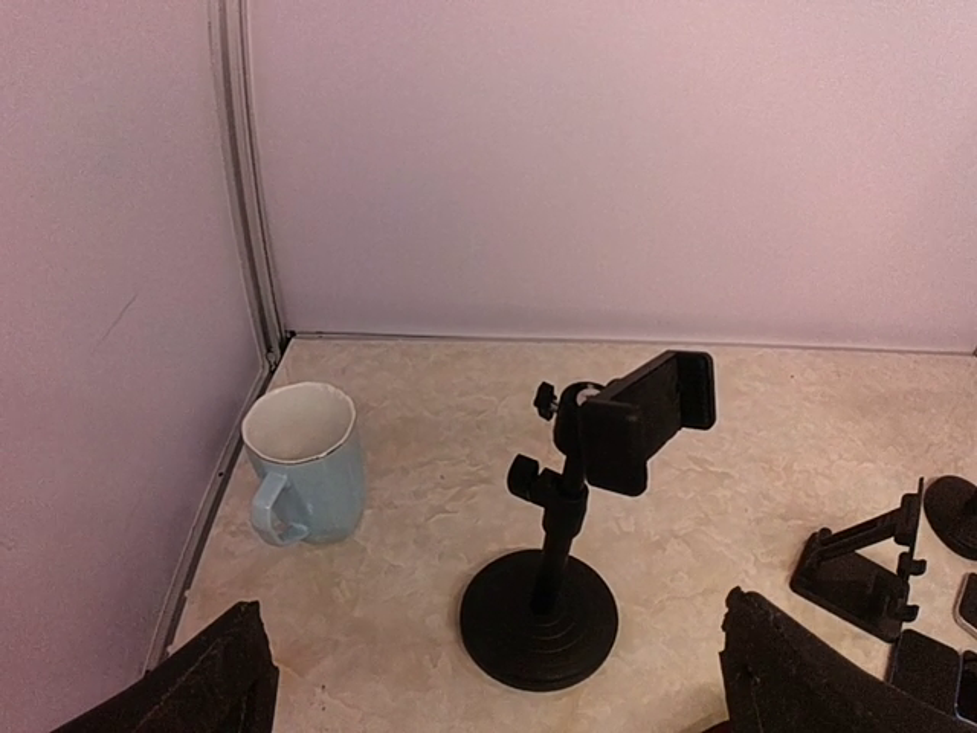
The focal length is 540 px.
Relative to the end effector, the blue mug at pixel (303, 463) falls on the left.
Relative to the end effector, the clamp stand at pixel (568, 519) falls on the right.
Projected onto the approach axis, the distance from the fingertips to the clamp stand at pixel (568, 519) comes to 15 centimeters.
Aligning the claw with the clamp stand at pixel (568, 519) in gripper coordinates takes 4 centimeters to the right and 11 centimeters down.
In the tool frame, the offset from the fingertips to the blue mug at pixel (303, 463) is 12 centimeters to the left, 11 centimeters down and 20 centimeters forward.
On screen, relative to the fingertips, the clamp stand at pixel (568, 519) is higher.
